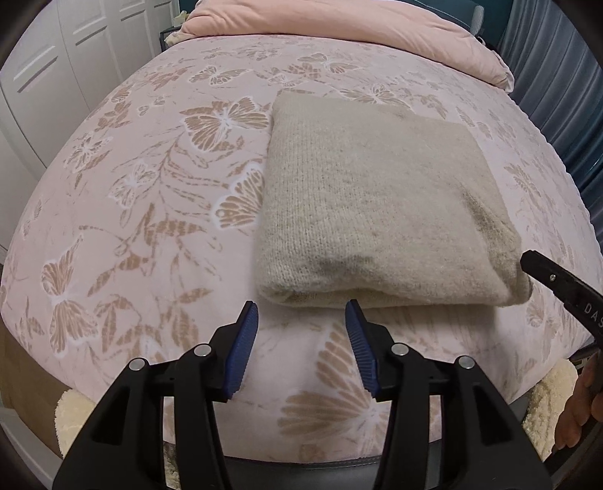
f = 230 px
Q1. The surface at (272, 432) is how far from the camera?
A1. 5 inches

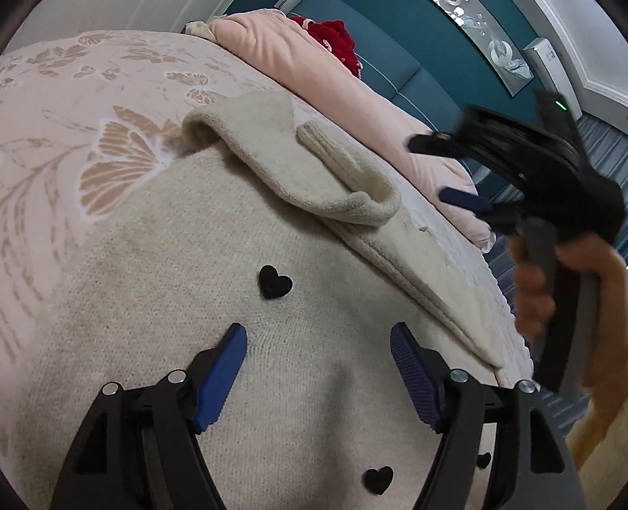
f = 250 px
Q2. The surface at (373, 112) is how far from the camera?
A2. 28 inches

